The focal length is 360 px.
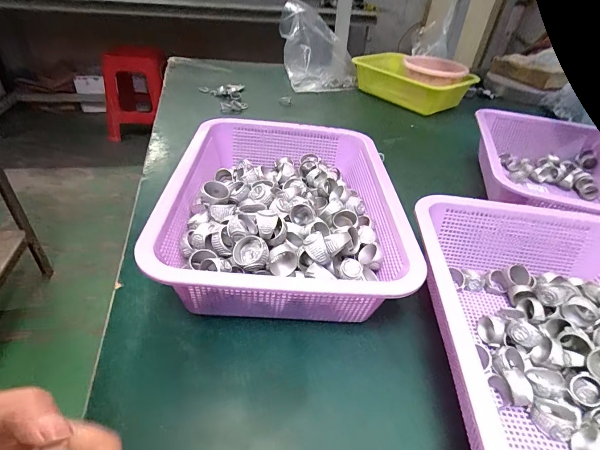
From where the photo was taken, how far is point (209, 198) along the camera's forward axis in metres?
0.335

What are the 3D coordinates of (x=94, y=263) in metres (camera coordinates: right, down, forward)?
(-0.704, 0.130, 1.220)

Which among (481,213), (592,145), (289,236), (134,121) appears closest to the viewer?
(289,236)

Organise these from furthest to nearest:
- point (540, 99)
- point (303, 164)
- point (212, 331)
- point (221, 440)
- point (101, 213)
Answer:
point (101, 213)
point (540, 99)
point (303, 164)
point (212, 331)
point (221, 440)

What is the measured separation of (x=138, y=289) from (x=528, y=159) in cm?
63.6

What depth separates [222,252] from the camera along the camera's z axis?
0.299 meters

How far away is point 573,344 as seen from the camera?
0.308m

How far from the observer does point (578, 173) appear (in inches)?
22.12

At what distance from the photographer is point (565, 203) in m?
0.396

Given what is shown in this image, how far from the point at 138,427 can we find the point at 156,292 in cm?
12.6

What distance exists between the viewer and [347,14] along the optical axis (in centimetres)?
93.3

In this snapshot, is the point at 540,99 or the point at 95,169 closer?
the point at 540,99

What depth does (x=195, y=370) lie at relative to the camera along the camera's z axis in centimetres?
28.2

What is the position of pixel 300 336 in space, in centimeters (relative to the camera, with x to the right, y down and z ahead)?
(0.1, 9.9, 31.8)

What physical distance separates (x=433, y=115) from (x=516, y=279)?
0.523 m

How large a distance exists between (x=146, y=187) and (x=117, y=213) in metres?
1.115

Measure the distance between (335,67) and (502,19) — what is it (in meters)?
1.920

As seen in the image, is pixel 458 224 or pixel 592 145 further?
pixel 592 145

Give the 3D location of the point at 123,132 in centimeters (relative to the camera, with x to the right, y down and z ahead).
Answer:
(-93.5, -48.7, 188.7)

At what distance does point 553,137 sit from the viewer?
0.600m

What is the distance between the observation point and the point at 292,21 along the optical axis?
0.929 meters

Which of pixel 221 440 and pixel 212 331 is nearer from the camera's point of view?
pixel 221 440

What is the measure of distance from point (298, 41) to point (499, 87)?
0.553 meters
